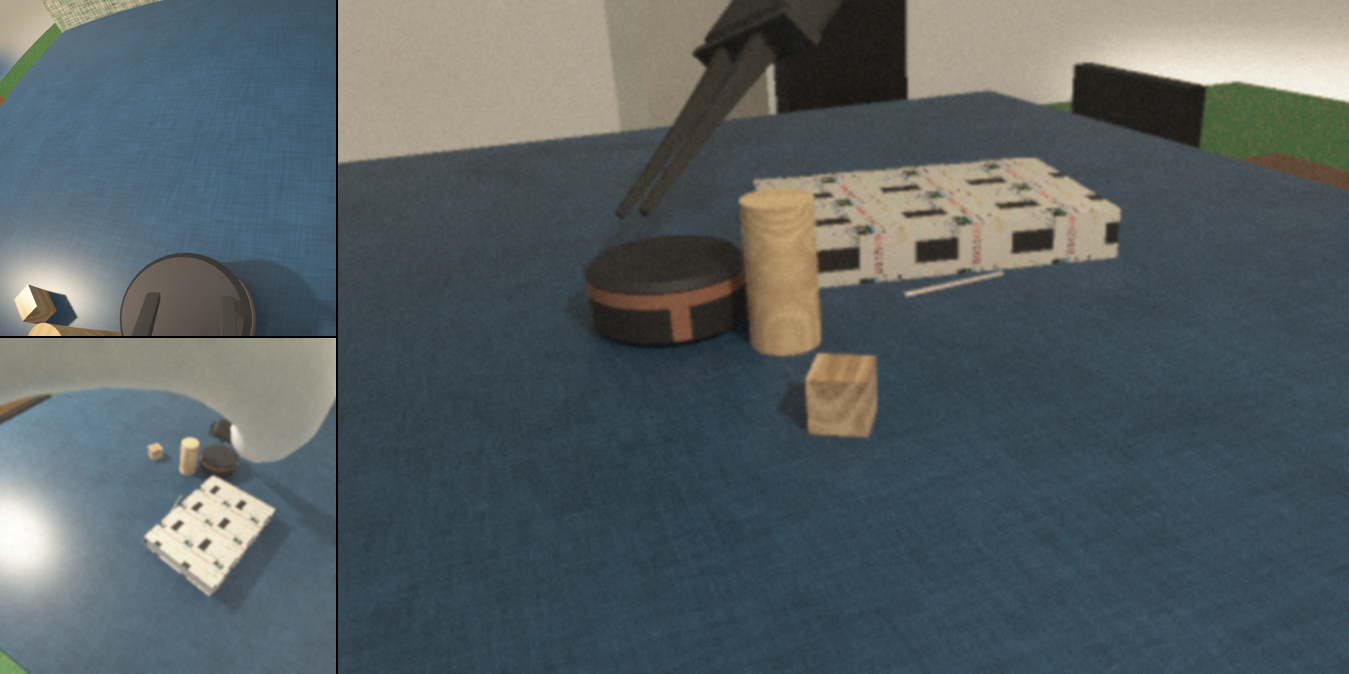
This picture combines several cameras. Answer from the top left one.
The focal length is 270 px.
Is the gripper pointing at the can located at 187,297 tightly enough, meaning within 1.4 inches? Answer yes or no.
yes
Point the gripper at the cube located at 34,305: going by the camera picture, up or down?
down
Compute the depth of the can located at 187,297 in camera coordinates. Report lengths in inches. No need to be exact. Digits only.
6
Please report the left/right offset of the cube located at 34,305 from the gripper. Report lengths in inches. No need to be exact. Digits only. Positive means left.
5
